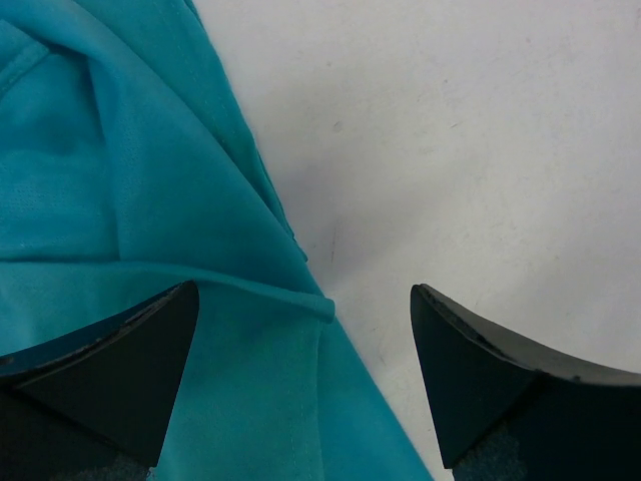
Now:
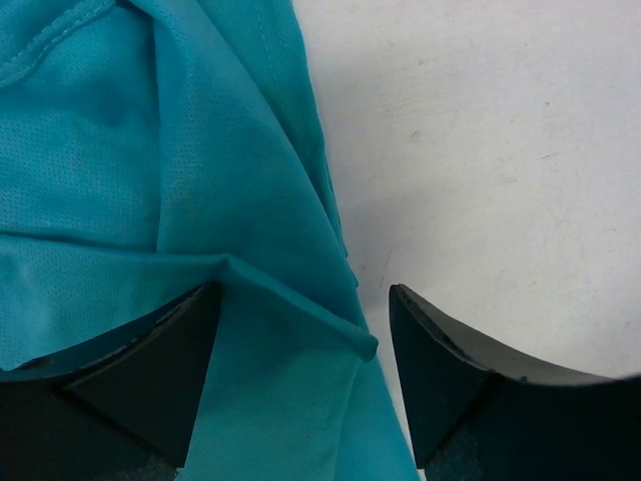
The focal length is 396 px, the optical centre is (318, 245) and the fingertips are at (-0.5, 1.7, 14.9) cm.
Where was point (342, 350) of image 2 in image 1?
[303, 317]
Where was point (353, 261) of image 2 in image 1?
[300, 239]
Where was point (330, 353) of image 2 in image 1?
[295, 320]
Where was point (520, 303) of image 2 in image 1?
[459, 254]
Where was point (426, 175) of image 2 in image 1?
[354, 157]
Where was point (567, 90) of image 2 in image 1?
[460, 67]
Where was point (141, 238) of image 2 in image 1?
[105, 248]
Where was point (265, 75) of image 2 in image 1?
[192, 93]
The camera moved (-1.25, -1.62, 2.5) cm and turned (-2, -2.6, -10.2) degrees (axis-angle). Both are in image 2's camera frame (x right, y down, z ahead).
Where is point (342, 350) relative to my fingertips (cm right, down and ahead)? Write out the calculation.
In image 1: (303, 317)
Lens distortion: small
With the camera's turn undone = (303, 317) rotated by (2, 2.6, 10.2) degrees = (310, 301)
Shift in y = 301 - 350 = -49 px
Pixels from centre = 301 - 245 = 56 px
Depth = (focal length * move down - pixels from centre * move ahead) / shift = (396 * (-1.62) - 56 * 2.5) / (-49) = (-641.52 - 140) / (-49) = -781.52 / (-49) = 15.9 cm
Right of the camera = (x - centre x) * depth / focal length = (342 - 318) * 15.9 / 396 = 1.0 cm
Down from the camera = (y - centre y) * depth / focal length = (350 - 245) * 15.9 / 396 = 4.2 cm
From the fingertips = (right, down, depth) - fingertips = (1.0, 4.2, 15.9) - (-0.5, 1.7, 14.9) = (1.5, 2.5, 1.0) cm
Is that point where the fingertips would close? no
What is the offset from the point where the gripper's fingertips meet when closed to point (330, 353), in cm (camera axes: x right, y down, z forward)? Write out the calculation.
In image 1: (295, 320)
Lens distortion: small
With the camera's turn undone = (295, 320) rotated by (2, 2.6, 10.2) degrees = (301, 302)
Shift in y = 302 - 353 = -51 px
Pixels from centre = 302 - 245 = 57 px
Depth = (focal length * move down - pixels from centre * move ahead) / shift = (396 * (-1.62) - 57 * 2.5) / (-51) = (-641.52 - 142.5) / (-51) = -784.02 / (-51) = 15.4 cm
Right of the camera = (x - centre x) * depth / focal length = (330 - 318) * 15.4 / 396 = 0.5 cm
Down from the camera = (y - centre y) * depth / focal length = (353 - 245) * 15.4 / 396 = 4.2 cm
From the fingertips = (right, down, depth) - fingertips = (0.5, 4.2, 15.4) - (-0.5, 1.7, 14.9) = (1.0, 2.5, 0.5) cm
Is that point where the fingertips would close? no
